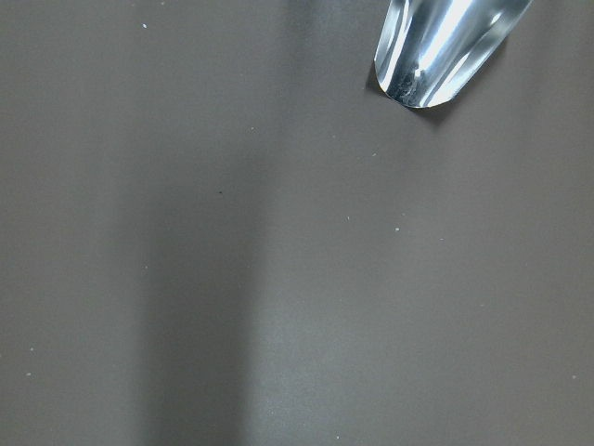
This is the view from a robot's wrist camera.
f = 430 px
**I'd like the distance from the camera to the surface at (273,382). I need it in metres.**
around 0.358 metres

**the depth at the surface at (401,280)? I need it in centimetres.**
around 35.5 centimetres

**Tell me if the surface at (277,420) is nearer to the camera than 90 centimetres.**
yes

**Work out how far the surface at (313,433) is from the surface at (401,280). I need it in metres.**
around 0.148 metres

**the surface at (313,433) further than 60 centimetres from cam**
no

